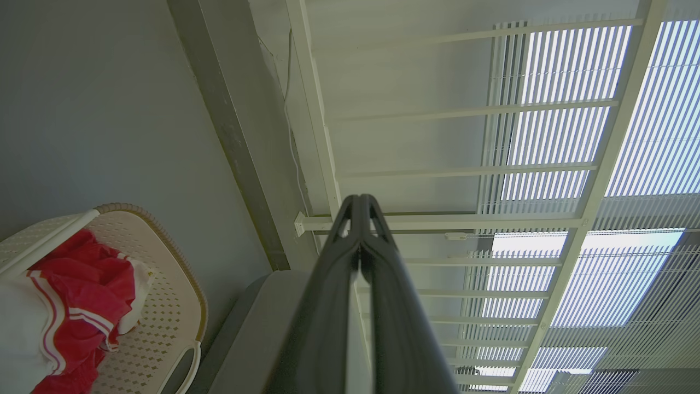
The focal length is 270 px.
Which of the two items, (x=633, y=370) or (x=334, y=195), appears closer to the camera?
(x=334, y=195)

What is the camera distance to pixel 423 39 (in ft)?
2.134

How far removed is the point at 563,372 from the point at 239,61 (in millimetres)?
2206

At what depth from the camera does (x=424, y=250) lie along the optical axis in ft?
4.020

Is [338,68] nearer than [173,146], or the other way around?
[173,146]

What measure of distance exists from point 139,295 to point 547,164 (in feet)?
3.481

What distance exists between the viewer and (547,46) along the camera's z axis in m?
0.727

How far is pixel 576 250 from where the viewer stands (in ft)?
2.977

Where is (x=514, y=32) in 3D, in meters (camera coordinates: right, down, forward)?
(0.470, -0.445, 0.735)

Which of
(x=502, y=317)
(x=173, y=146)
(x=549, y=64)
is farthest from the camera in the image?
(x=502, y=317)

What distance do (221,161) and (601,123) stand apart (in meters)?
1.115

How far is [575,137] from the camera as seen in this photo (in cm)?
78.9

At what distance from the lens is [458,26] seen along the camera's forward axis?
79.5 cm

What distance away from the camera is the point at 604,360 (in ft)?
4.425

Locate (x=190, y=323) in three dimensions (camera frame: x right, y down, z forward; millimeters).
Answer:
(-271, 230, 441)

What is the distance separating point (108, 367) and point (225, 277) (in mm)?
332

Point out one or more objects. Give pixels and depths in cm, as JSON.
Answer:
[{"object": "basket", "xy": [180, 284], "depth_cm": 43.1}]

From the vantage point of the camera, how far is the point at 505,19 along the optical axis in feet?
2.486
